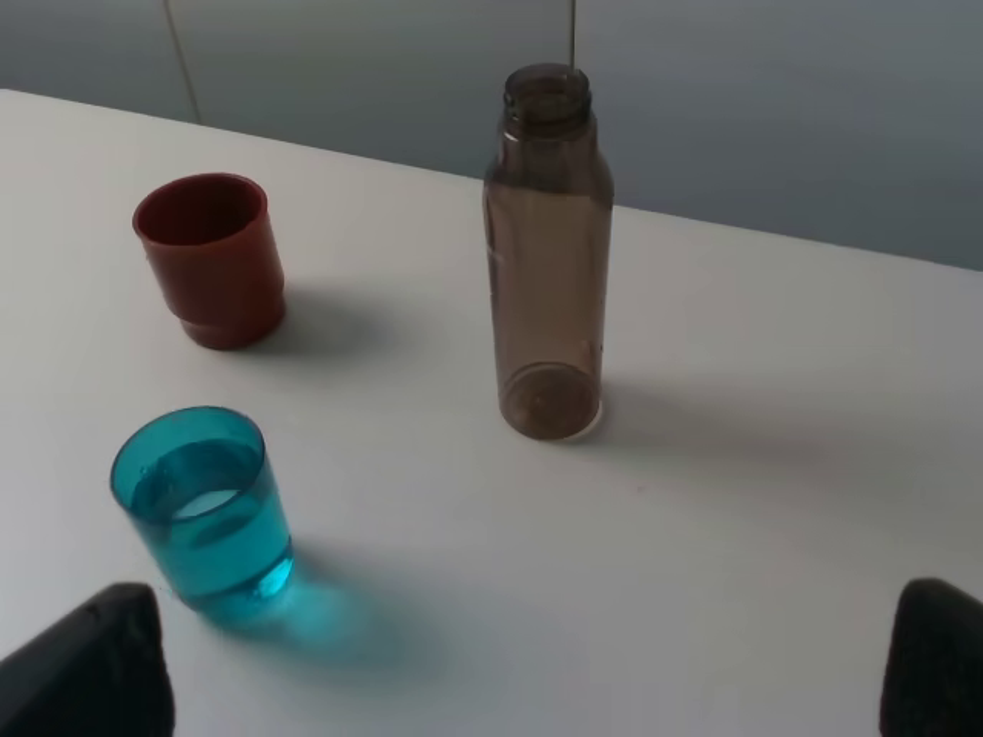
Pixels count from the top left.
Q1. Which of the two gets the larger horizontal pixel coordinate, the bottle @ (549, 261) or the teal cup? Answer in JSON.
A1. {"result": "the bottle"}

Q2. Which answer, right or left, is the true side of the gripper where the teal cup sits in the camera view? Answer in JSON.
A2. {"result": "left"}

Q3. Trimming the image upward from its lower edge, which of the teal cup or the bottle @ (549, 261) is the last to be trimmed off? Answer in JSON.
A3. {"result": "the bottle"}

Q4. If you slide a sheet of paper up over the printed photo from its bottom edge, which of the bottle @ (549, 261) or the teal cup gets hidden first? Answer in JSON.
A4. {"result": "the teal cup"}

